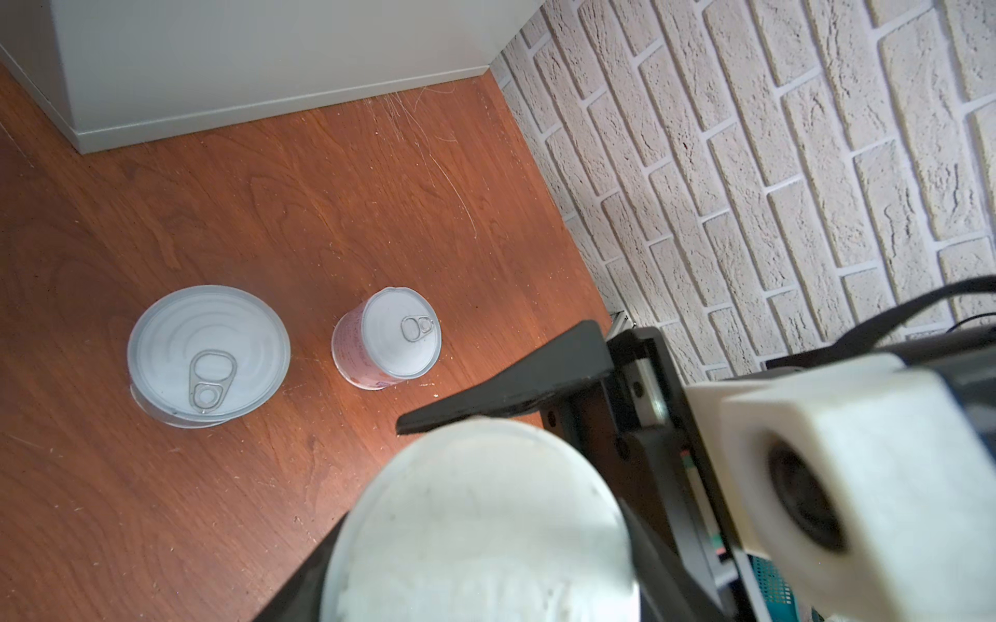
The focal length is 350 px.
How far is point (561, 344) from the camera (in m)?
0.128
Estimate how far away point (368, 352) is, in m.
0.270
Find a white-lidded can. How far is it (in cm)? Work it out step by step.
Pixel: (385, 338)
Edges: (342, 374), (433, 310)
Apparent span = √((433 - 342)² + (374 - 310)²) = 111 px
Physical span ≈ 9.3 cm
Distance from the camera = focal length · physical span / apparent span = 350 · 9.3 / 111 = 29.3 cm
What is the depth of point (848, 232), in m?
0.506
